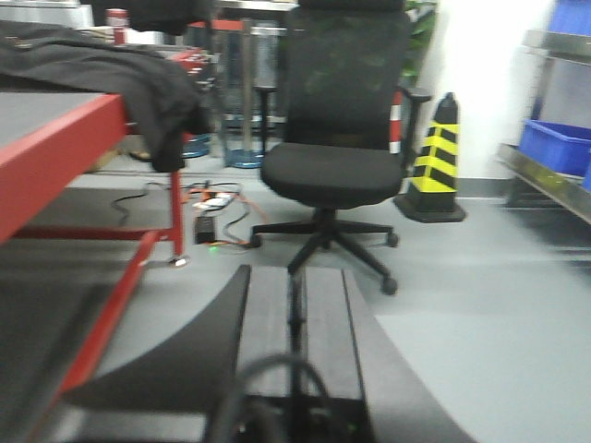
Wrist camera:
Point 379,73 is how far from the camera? 175.3 cm
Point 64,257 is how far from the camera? 176.2 cm
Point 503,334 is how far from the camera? 147.5 cm
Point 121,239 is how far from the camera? 168.1 cm
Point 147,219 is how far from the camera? 207.4 cm
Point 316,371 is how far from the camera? 8.2 cm
